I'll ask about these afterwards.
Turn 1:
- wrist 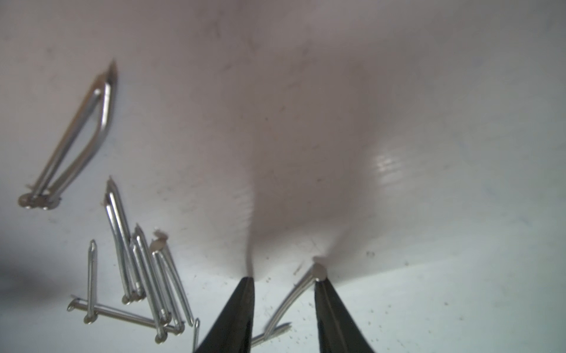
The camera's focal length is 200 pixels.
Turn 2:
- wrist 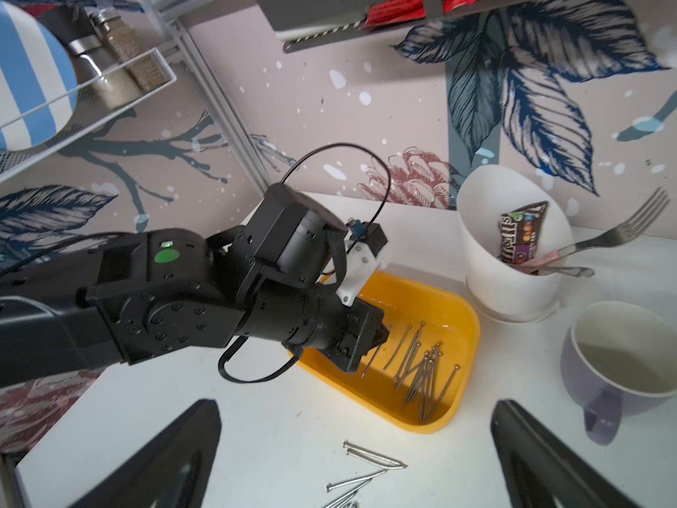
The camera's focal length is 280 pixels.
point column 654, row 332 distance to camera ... 0.24 m.
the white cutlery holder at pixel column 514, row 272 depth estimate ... 0.29 m.
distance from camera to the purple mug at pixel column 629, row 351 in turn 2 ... 0.27 m.
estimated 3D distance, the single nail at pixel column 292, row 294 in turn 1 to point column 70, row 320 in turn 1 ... 0.18 m.
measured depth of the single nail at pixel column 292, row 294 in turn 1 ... 0.10 m.
